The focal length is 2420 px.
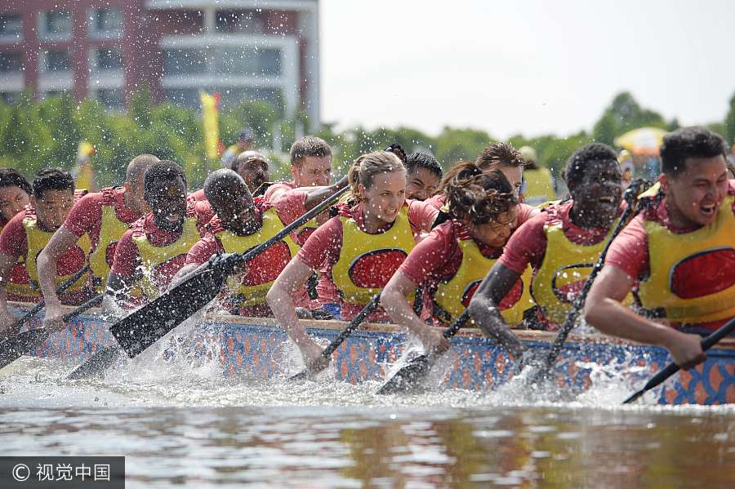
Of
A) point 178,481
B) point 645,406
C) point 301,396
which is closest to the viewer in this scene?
point 178,481

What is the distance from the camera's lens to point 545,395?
34.6ft

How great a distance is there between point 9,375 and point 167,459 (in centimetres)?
764

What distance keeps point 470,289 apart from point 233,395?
158 centimetres

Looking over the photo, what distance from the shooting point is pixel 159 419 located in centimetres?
1097

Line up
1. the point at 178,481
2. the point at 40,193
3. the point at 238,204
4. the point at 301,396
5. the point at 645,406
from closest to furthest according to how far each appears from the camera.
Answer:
the point at 178,481
the point at 645,406
the point at 301,396
the point at 238,204
the point at 40,193

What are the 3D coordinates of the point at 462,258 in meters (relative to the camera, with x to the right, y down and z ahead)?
(0.45, 0.07, 11.52)

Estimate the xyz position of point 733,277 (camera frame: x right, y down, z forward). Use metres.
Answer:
(1.47, 0.13, 9.70)

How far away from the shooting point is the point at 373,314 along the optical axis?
12844mm

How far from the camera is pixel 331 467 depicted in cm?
871

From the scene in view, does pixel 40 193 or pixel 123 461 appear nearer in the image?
pixel 123 461

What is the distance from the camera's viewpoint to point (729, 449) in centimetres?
888

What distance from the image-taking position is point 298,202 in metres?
14.9

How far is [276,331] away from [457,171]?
2156 millimetres

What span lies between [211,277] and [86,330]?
3.17 m

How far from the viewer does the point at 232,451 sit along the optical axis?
30.7ft

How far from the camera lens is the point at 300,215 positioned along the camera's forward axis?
48.4 ft

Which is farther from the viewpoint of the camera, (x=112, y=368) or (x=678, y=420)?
(x=112, y=368)

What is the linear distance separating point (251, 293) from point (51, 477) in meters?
5.98

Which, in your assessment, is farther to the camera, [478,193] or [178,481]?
[478,193]

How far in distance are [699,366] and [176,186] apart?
6.44 m

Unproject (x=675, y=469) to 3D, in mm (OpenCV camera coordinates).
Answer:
(1066, 779, 8352)

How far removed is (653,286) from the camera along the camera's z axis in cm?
985
